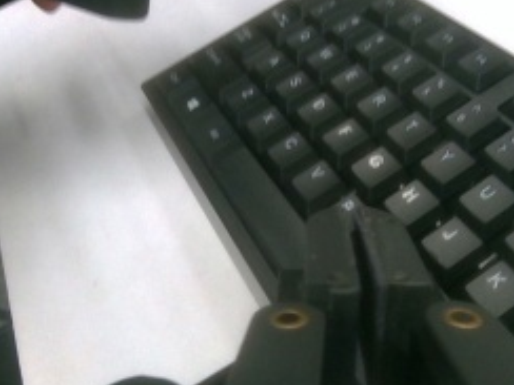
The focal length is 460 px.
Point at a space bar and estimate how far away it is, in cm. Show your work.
Position in the image: (270, 221)
Endpoints: (235, 236), (289, 204)
Span in pixels = sqrt((289 - 235)^2 + (236 - 204)^2) = 63 px
True span: about 2.3 cm
Distance = focal length * true span / span in pixels = 460 * 2.3 / 63 = 16.8 cm
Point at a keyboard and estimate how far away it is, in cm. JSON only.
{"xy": [350, 104], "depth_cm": 18.1}
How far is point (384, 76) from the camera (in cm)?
18.2
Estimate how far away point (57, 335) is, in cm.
17.1
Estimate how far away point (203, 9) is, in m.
0.276
